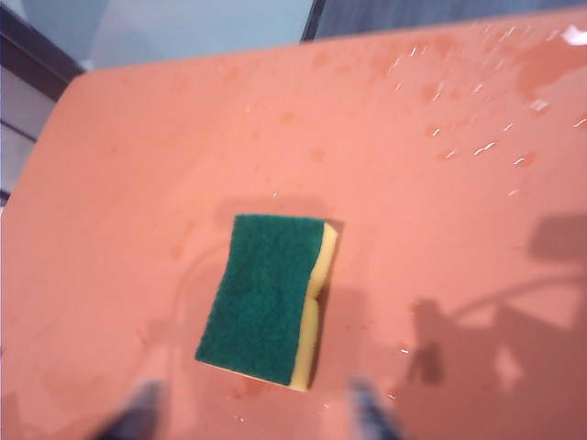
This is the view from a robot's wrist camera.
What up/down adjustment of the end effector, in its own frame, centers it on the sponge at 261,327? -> down: 11.0 cm
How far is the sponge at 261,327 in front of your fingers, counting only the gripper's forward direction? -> 12.1 cm
